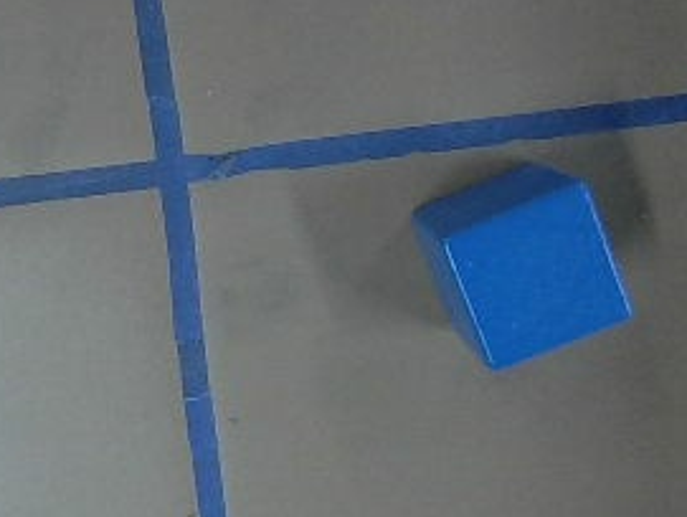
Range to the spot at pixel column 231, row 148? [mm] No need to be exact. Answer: 417 mm
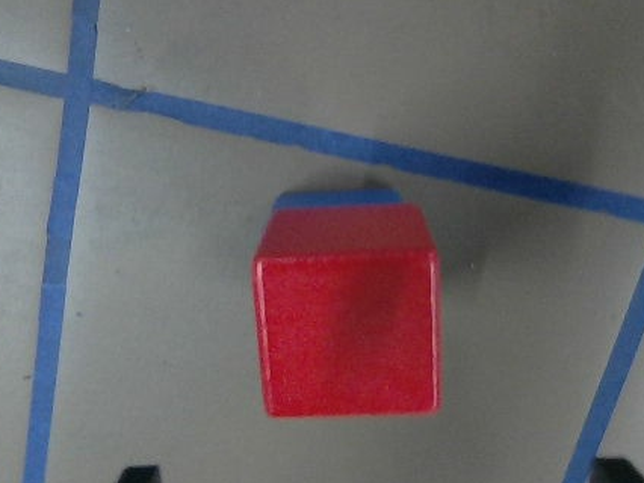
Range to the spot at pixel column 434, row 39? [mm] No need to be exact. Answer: 258 mm
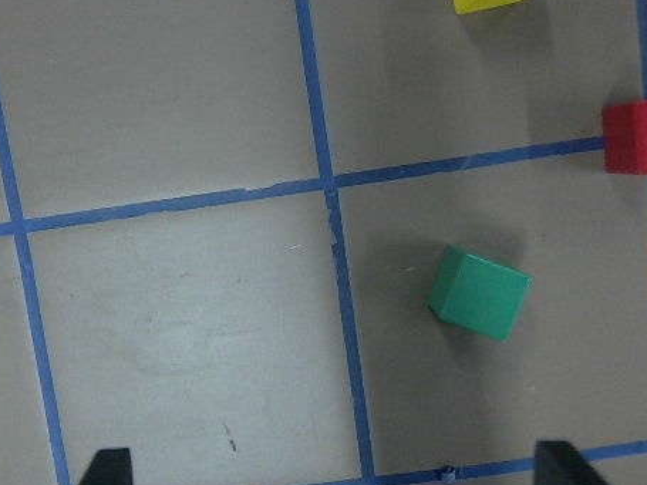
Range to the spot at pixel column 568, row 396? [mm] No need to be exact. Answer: 526 mm
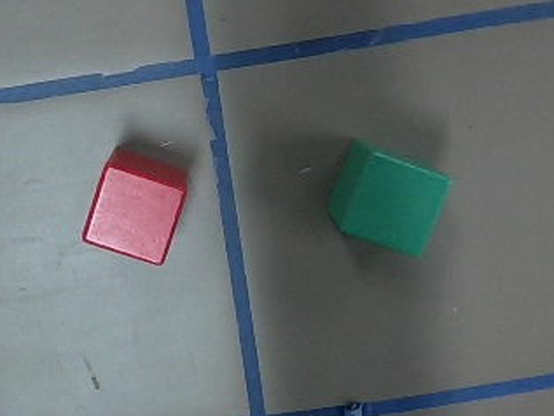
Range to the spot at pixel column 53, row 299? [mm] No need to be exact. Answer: 510 mm
